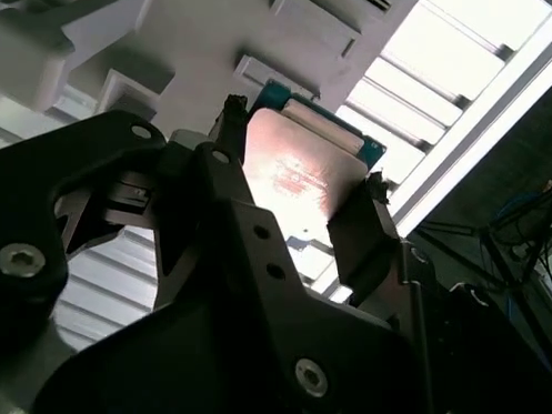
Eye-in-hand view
[request] Pick the farther one: pixel [394, 238] or pixel [203, 23].
[reply] Pixel [203, 23]
[request] Depth of pixel [472, 89] from the viewer in cm?
[reply] 30.1 cm
[request] Range to pixel [31, 198] in cm?
[reply] 7.4 cm
[request] Compute the depth of pixel [364, 246] in camera coordinates. Report lengths in cm.
[reply] 13.3 cm
